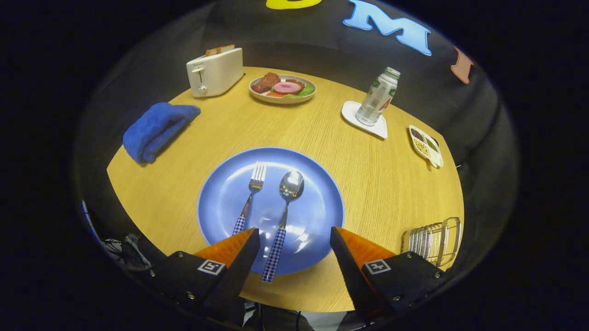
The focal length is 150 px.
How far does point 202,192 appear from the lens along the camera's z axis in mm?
174

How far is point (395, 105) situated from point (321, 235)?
671 mm

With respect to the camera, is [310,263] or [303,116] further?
[303,116]

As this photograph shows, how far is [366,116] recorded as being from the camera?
0.343 meters

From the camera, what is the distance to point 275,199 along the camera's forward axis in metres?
0.214

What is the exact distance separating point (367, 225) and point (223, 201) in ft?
0.745

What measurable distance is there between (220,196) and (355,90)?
2.108ft

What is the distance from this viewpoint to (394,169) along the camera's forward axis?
0.289 m

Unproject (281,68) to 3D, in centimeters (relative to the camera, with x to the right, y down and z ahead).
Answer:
(-7.9, -55.9, 55.1)

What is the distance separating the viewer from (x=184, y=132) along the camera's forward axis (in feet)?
0.899

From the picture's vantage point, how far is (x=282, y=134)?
301 millimetres

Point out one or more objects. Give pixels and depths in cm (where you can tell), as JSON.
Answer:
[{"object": "spoon", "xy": [286, 209], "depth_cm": 20.7}, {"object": "bottle", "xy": [378, 97], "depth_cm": 27.6}, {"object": "white toaster", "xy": [215, 71], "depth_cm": 27.7}, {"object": "fork", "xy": [256, 182], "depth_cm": 22.1}, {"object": "wire cutlery holder", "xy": [432, 240]}, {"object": "blue plate", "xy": [317, 202], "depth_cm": 21.8}]

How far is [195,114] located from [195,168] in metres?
0.192

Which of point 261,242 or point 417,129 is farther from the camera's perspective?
point 417,129

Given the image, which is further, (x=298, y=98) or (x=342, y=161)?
(x=298, y=98)

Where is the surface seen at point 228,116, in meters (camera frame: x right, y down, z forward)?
(-0.170, -0.152, 0.316)

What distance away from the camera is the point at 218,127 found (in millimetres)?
292

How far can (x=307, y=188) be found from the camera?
0.229 m
